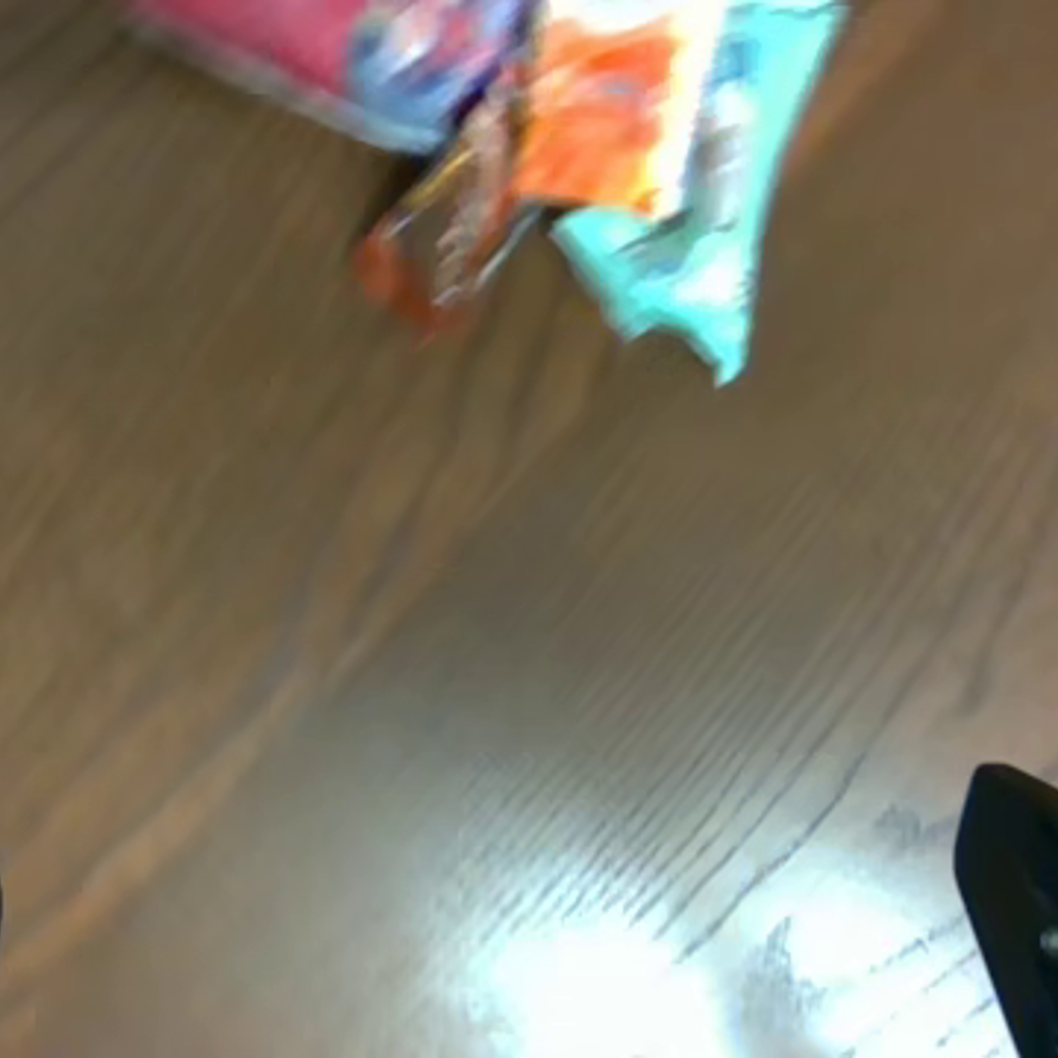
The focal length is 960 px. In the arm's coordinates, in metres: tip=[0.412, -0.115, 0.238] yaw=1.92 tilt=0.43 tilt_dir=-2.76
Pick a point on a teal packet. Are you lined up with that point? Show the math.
Teal packet: pixel (671, 268)
Going straight down, the gripper lands at: (462, 621)
Gap right in the image: about 0.064 m
Gap up in the image: about 0.114 m
Image right, in the arm's axes = (cos(yaw), sin(yaw)) = (cos(1.92), sin(1.92)) = (-0.342, 0.940)
Image up, in the arm's axes = (-sin(yaw), cos(yaw)) = (-0.940, -0.342)
Move = gap right * image right + gap up * image up = 0.064 * (-0.342, 0.940) + 0.114 * (-0.940, -0.342) = (-0.129, 0.021) m
Goal = tip + move = (0.412, -0.115) + (-0.129, 0.021) = (0.283, -0.094) m
Distance to move = sqrt((-0.129)^2 + 0.021^2) = 0.131 m
Lined up (within 0.02 m)? 0.131 >= 0.02, so no
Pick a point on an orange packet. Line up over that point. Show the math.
Orange packet: pixel (624, 48)
Going straight down, the gripper lands at: (462, 621)
Gap right in the image: about 0.044 m
Gap up in the image: about 0.168 m
Image right, in the arm's axes = (cos(yaw), sin(yaw)) = (cos(1.92), sin(1.92)) = (-0.342, 0.940)
Image up, in the arm's axes = (-sin(yaw), cos(yaw)) = (-0.940, -0.342)
Move = gap right * image right + gap up * image up = 0.044 * (-0.342, 0.940) + 0.168 * (-0.940, -0.342) = (-0.173, -0.016) m
Goal = tip + move = (0.412, -0.115) + (-0.173, -0.016) = (0.239, -0.131) m
Distance to move = sqrt((-0.173)^2 + (-0.016)^2) = 0.174 m
Already lined up (within 0.02 m)? 0.174 >= 0.02, so no
